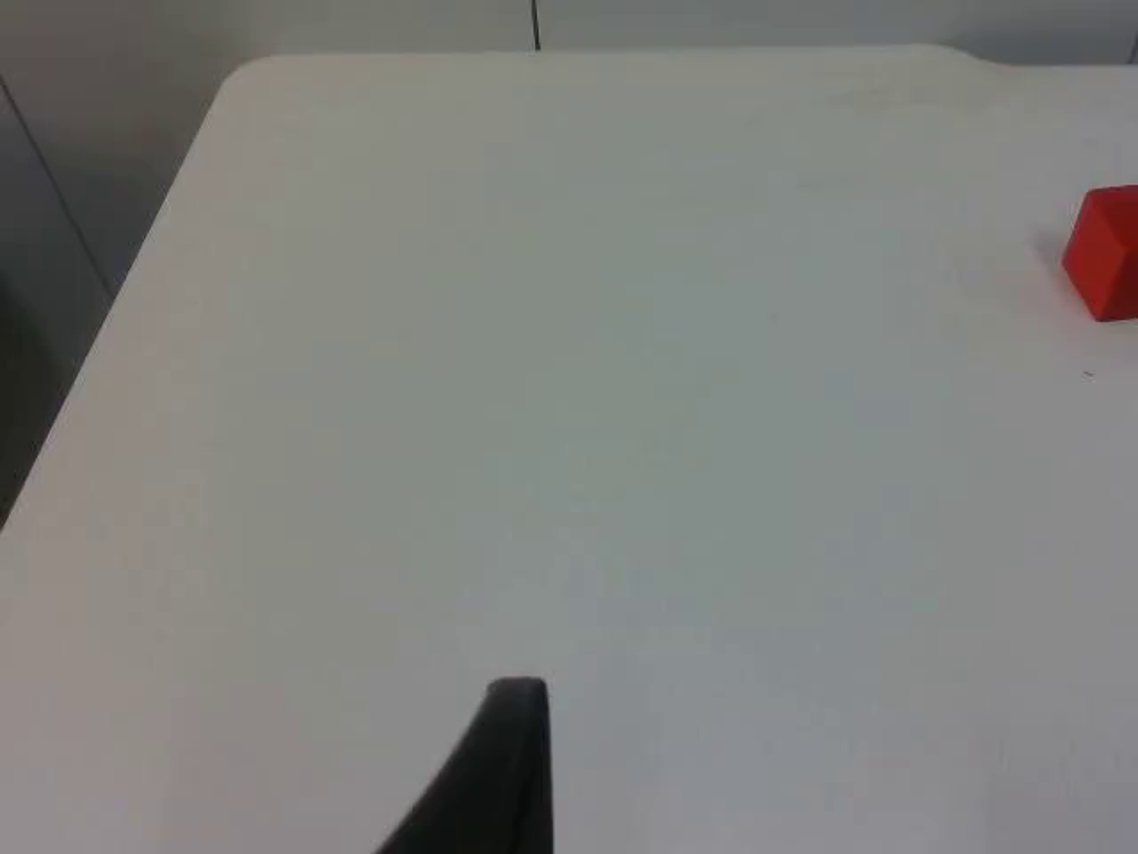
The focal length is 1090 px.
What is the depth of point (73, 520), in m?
0.49
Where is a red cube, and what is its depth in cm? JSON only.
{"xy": [1106, 255], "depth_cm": 53.5}
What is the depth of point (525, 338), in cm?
56.2
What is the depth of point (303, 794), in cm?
40.1
